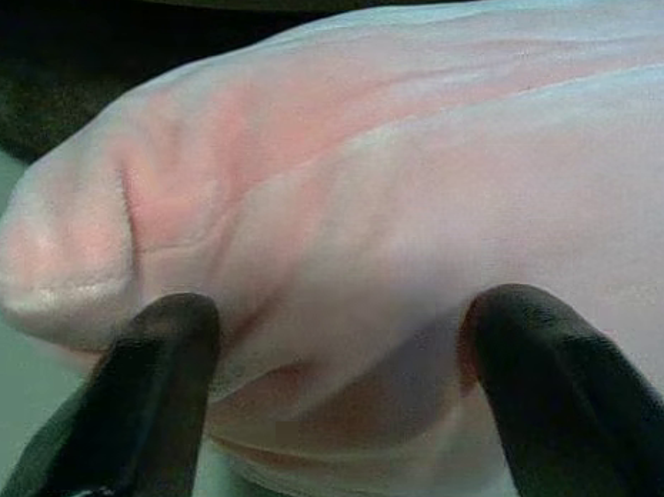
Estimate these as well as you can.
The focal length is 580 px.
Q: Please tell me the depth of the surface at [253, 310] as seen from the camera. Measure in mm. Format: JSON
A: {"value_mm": 108}
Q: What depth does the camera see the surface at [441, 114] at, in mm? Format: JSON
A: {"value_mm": 114}
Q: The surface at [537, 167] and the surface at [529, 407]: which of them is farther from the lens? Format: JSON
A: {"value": "surface at [537, 167]"}
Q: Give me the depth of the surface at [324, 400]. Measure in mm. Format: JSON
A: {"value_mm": 112}
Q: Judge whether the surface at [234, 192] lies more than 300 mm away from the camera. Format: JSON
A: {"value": false}
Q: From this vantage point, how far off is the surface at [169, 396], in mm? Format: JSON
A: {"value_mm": 73}
